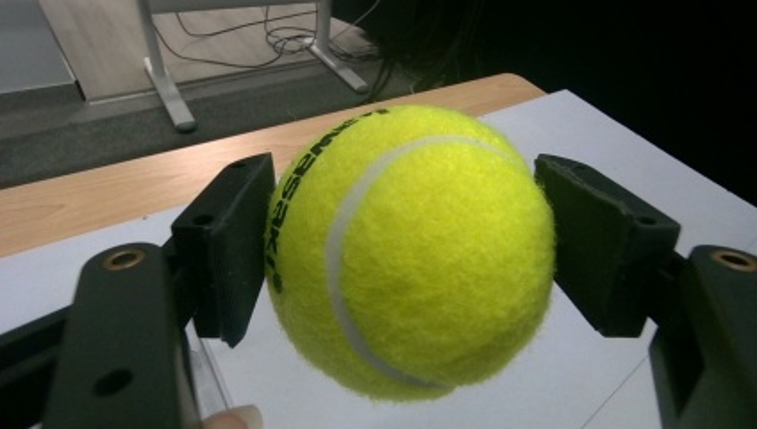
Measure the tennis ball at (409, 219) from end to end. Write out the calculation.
Physical size ≈ 5.5 cm
Endpoints: (409, 106), (409, 399)
Size in the image = 399 − 106 = 293 px
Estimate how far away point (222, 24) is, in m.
2.12
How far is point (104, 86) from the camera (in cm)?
154.7
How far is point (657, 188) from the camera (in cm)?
46.2
